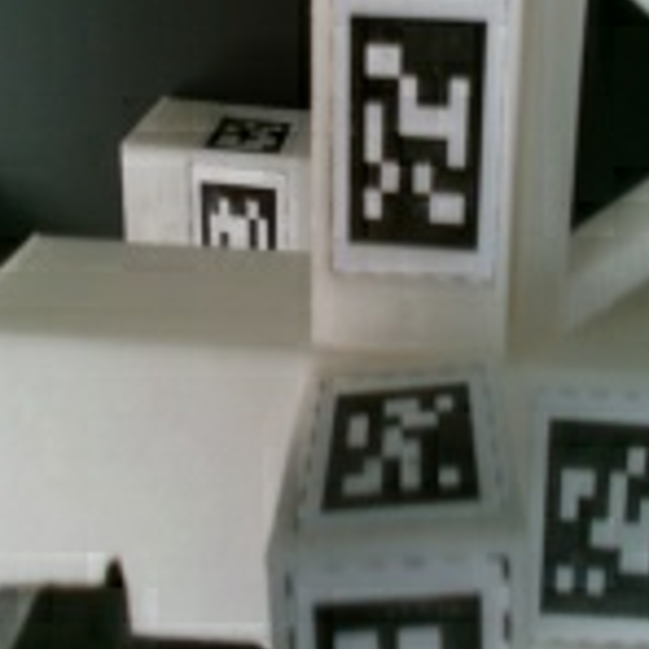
Of the two, the spot at (405, 616) and the spot at (155, 357), the one nearest the camera is the spot at (405, 616).
Seen from the camera, the spot at (260, 585) lies at a depth of 12.4cm.
Ranking the spot at (545, 124) and the spot at (181, 164) by depth, the farther comes out as the spot at (181, 164).
Seen from the camera, the spot at (502, 186) lies at a depth of 10.8cm.
Measured from the camera, the spot at (322, 475) is 9.7cm away.
